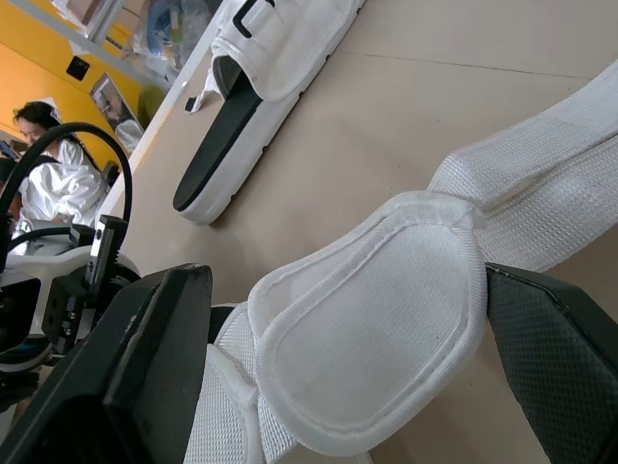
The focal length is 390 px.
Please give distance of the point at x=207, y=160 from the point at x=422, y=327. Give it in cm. 25.7 cm
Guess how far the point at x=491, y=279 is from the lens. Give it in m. 0.088 m
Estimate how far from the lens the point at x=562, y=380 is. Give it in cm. 6.6 cm
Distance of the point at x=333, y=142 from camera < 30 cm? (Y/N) Y
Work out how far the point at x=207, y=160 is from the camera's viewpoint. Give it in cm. 31.5 cm
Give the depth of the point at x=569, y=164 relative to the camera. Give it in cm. 11.1 cm
